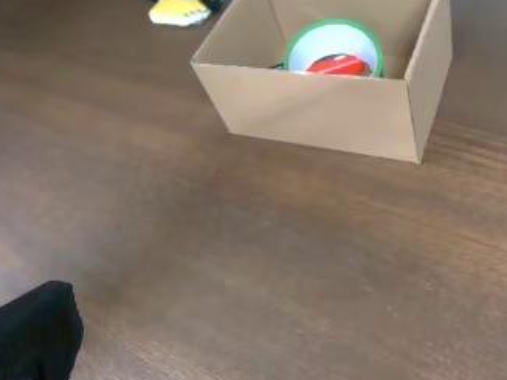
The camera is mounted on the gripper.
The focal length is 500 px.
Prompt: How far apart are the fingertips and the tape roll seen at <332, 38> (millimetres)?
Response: 390 mm.

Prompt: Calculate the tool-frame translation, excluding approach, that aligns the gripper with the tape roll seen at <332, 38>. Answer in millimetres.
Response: 9 mm to the right, 52 mm down.

